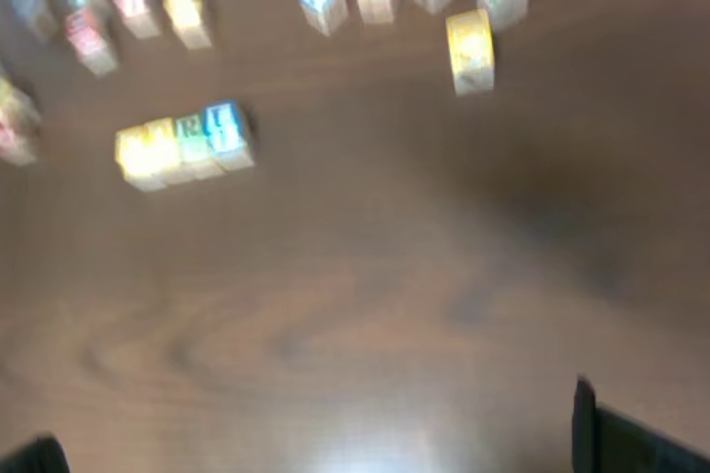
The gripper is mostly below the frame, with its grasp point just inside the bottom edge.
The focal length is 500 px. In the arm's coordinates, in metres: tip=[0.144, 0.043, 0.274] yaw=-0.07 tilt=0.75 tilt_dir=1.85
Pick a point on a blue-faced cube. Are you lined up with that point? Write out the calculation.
Blue-faced cube: at (225, 125)
Spot straight below the gripper: (428, 427)
Error right in the picture ≈ -0.156 m
Error up in the picture ≈ 0.250 m
Picture right, in the arm's axes = (cos(yaw), sin(yaw)) = (cos(-0.07), sin(-0.07)) = (0.998, -0.070)
Picture up, in the arm's axes = (-sin(yaw), cos(yaw)) = (0.070, 0.998)
Move = error right × picture right + error up × picture up = -0.156 × (0.998, -0.070) + 0.250 × (0.070, 0.998) = (-0.138, 0.260) m
Target = tip + move = (0.144, 0.043) + (-0.138, 0.260) = (0.006, 0.303) m
Length of the move = √((-0.138)² + 0.260²) = 0.294 m
Lined up (within 0.02 m)? 0.294 ≥ 0.02, so no
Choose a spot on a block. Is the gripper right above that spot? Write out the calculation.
Block: at (469, 31)
Spot straight below the gripper: (428, 427)
Error right in the picture ≈ 0.052 m
Error up in the picture ≈ 0.293 m
Picture right, in the arm's axes = (cos(yaw), sin(yaw)) = (cos(-0.07), sin(-0.07)) = (0.998, -0.070)
Picture up, in the arm's axes = (-sin(yaw), cos(yaw)) = (0.070, 0.998)
Move = error right × picture right + error up × picture up = 0.052 × (0.998, -0.070) + 0.293 × (0.070, 0.998) = (0.072, 0.289) m
Target = tip + move = (0.144, 0.043) + (0.072, 0.289) = (0.216, 0.332) m
Length of the move = √(0.072² + 0.289²) = 0.298 m
Lined up (within 0.02 m)? 0.298 ≥ 0.02, so no
